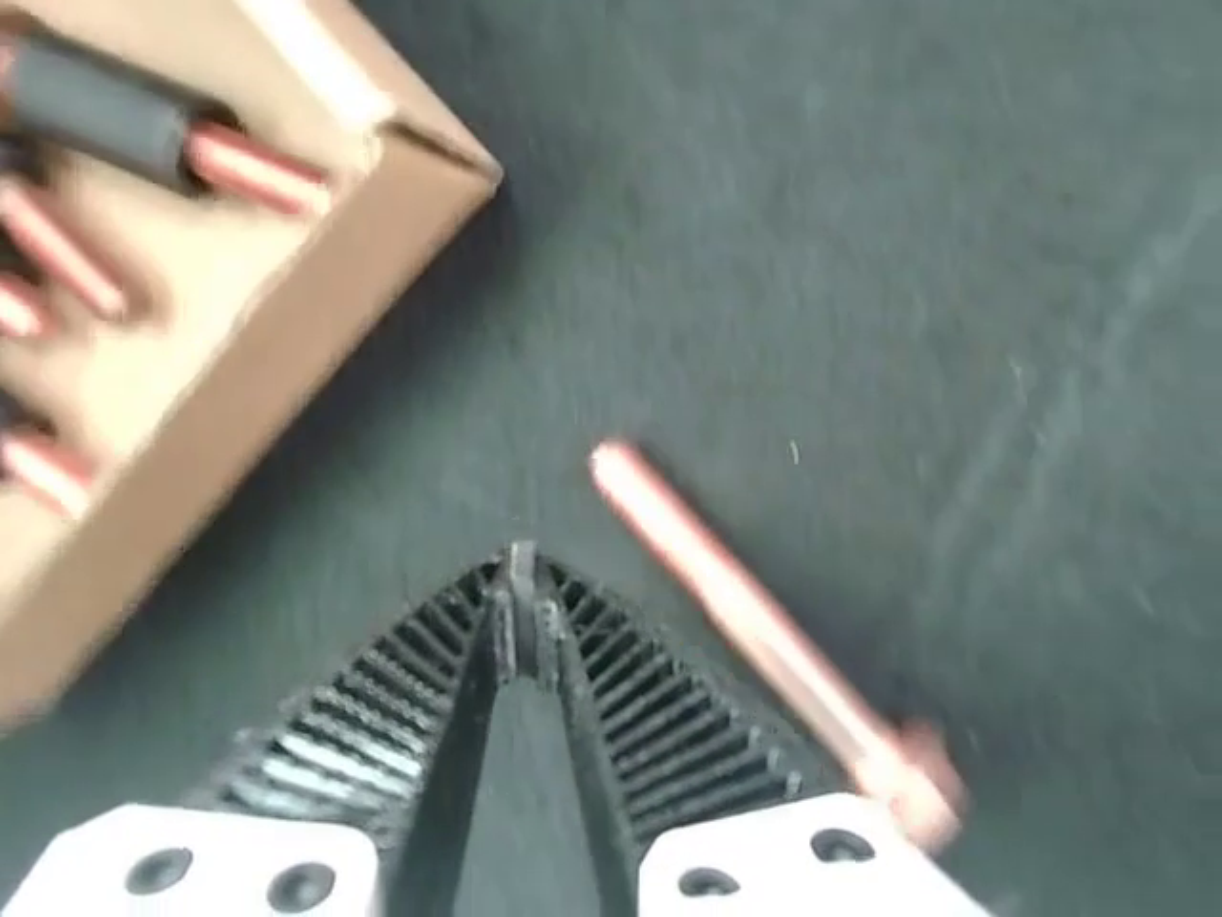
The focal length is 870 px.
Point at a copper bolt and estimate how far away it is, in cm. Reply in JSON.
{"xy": [898, 768], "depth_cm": 13.2}
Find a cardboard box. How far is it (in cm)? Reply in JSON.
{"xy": [188, 447], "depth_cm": 13.7}
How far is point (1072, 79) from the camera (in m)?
0.12
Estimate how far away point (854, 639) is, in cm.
13.7
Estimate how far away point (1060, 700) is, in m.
0.13
